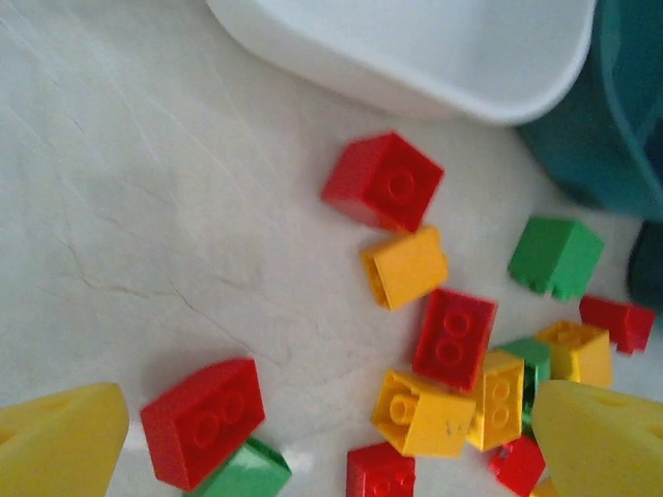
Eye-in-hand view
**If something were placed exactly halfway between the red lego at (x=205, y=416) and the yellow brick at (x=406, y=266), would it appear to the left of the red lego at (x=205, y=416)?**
no

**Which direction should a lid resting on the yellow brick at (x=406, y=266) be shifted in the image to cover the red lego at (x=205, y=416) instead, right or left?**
left

